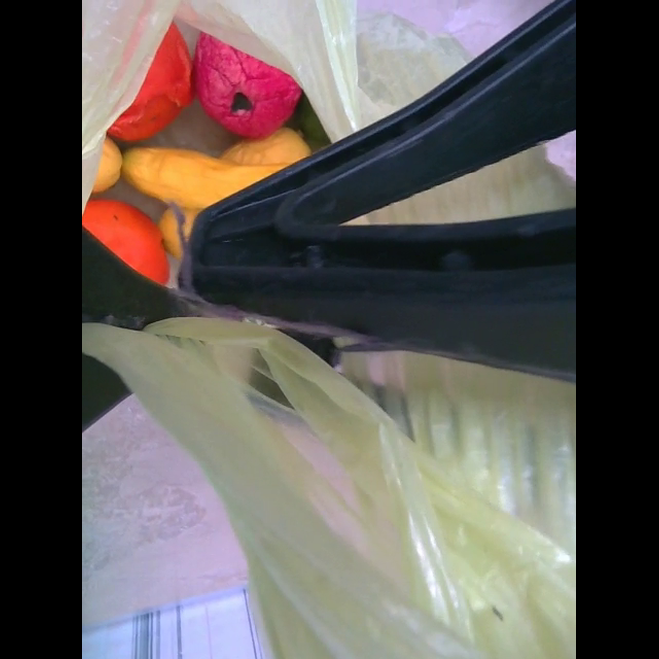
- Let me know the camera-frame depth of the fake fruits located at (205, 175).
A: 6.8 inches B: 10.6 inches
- B: 10.6 inches
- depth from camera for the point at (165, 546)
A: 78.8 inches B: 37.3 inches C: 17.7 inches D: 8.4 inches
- C: 17.7 inches
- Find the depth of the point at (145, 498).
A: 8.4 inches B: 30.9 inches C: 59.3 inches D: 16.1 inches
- D: 16.1 inches
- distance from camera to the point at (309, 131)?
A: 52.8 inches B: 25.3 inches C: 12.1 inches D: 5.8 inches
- C: 12.1 inches
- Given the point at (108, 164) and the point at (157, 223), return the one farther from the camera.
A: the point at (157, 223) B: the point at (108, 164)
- A: the point at (157, 223)
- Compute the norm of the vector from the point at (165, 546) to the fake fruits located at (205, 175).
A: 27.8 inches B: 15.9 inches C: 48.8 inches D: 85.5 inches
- B: 15.9 inches
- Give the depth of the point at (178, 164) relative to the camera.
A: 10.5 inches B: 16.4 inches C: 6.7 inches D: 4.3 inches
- A: 10.5 inches
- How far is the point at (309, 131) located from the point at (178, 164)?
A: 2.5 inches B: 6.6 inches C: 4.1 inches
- C: 4.1 inches
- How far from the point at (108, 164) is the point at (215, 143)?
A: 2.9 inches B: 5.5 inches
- A: 2.9 inches
